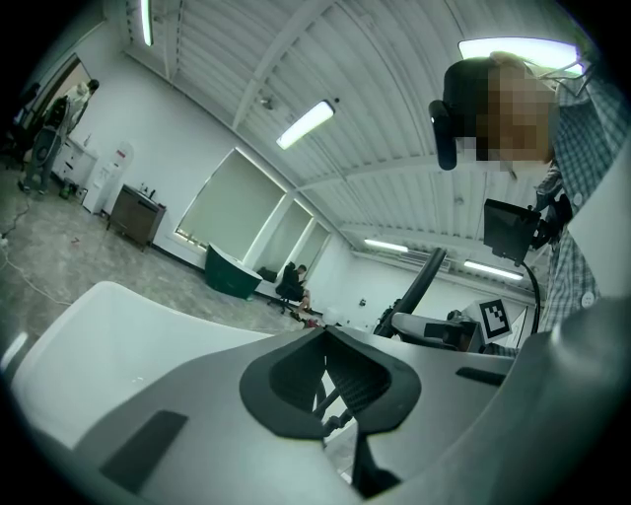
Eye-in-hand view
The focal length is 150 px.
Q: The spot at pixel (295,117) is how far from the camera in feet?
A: roughly 6 feet
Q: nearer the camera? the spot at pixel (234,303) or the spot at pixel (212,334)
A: the spot at pixel (212,334)
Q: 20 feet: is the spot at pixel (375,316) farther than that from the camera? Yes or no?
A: no
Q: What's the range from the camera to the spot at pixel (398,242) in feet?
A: roughly 12 feet
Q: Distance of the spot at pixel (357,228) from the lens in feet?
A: roughly 13 feet
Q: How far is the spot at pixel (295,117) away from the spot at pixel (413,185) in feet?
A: roughly 7 feet
